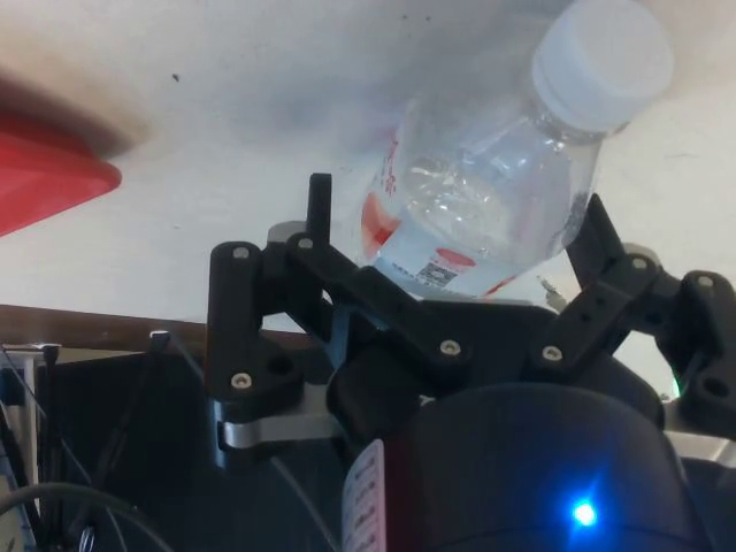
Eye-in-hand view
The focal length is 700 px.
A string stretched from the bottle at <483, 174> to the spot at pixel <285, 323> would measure 0.602 m.
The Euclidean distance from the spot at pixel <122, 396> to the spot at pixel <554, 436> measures 1.660 m.
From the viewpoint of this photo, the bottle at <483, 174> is 0.209 m away.
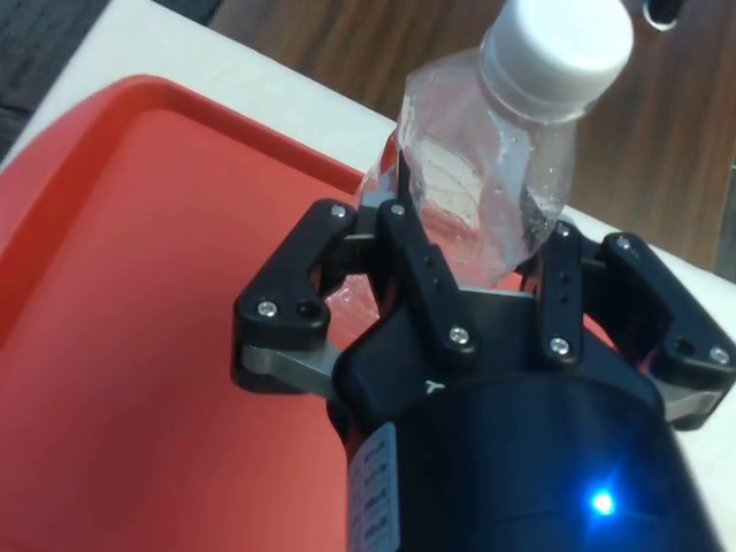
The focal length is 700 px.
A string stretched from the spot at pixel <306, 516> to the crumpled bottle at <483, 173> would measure 0.240 m.
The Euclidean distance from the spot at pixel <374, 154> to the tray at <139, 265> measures 0.162 m.
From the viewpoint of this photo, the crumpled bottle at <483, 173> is 0.193 m away.
